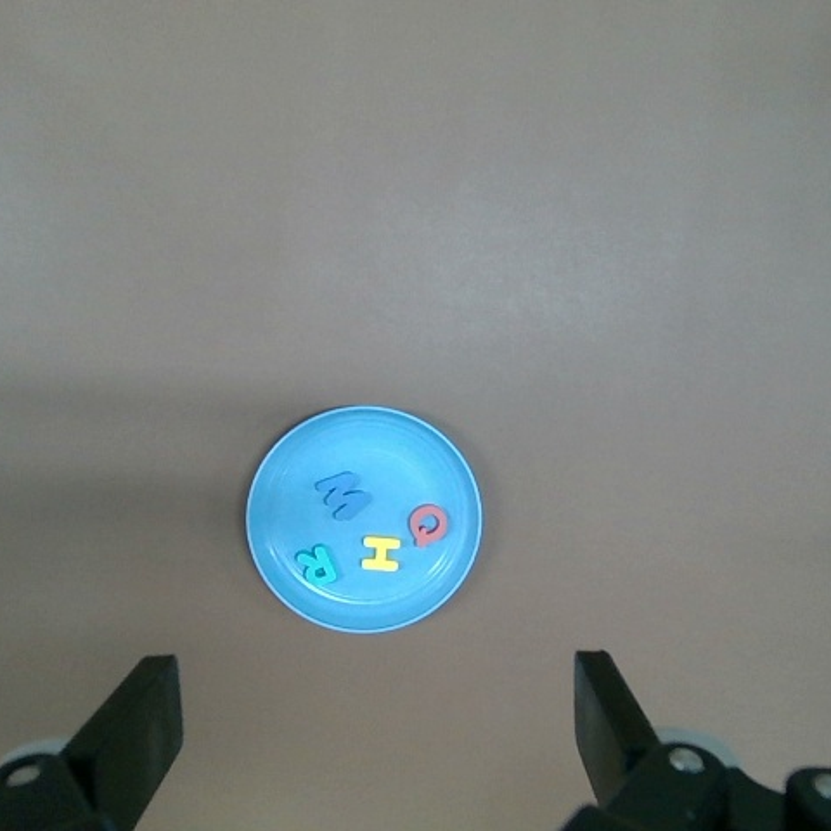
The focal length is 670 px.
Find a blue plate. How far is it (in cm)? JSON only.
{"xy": [362, 511], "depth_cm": 57.9}
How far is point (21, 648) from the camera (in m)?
0.581
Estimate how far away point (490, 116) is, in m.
0.549
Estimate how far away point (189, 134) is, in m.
0.535
